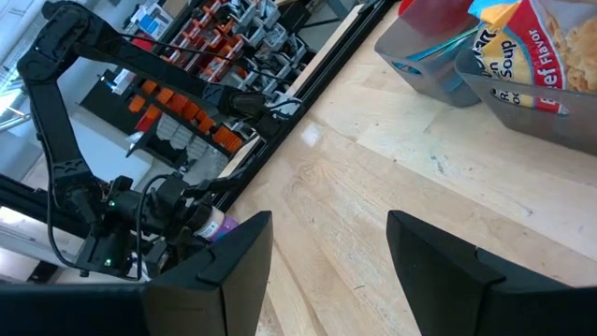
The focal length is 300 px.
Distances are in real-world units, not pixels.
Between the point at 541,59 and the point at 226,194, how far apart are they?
0.565 meters

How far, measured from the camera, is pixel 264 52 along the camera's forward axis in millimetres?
2229

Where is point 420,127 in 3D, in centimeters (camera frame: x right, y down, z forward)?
(15.0, -4.9, 36.9)

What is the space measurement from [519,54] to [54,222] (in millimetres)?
694

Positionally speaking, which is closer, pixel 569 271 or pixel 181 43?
pixel 569 271

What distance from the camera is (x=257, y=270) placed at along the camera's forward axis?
83mm

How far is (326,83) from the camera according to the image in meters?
0.633

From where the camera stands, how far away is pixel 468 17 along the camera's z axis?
402 millimetres

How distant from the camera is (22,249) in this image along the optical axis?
4480 millimetres

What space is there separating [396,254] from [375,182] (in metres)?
0.283

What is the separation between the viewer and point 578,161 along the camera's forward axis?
22.5 centimetres

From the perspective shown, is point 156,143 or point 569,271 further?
point 156,143

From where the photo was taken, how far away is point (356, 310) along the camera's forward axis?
292 mm

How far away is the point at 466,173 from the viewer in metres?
0.288

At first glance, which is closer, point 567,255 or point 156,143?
point 567,255

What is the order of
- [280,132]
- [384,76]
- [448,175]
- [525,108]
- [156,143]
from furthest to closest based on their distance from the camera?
[156,143], [280,132], [384,76], [448,175], [525,108]

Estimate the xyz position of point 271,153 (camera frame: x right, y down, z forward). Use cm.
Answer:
(-5.6, -3.1, 64.2)

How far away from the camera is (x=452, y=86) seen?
0.321 meters

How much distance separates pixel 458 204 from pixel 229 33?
7.112ft

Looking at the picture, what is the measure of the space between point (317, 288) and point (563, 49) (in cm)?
29.8

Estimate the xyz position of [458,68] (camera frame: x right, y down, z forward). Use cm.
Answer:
(13.5, -8.4, 25.3)

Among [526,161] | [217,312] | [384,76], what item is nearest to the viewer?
[217,312]

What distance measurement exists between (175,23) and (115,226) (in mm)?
1943
